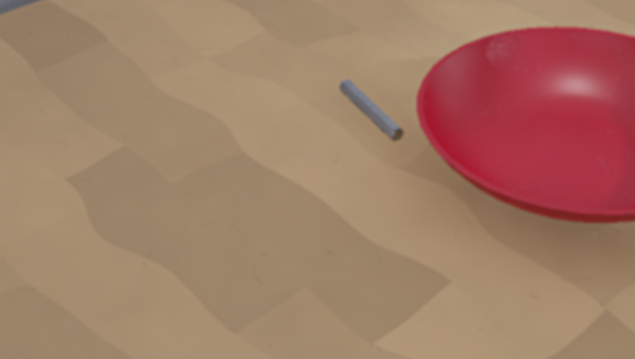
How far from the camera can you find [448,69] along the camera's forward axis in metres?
0.51

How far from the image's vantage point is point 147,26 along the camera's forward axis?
603 mm

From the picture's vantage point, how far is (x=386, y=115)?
51.0 centimetres

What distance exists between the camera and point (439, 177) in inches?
18.89

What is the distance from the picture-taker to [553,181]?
46.8 cm

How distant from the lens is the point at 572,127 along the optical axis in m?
0.50

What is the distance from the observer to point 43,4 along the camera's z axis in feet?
2.06

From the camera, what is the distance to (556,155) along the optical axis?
19.07 inches

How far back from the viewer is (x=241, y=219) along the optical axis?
46.0 cm
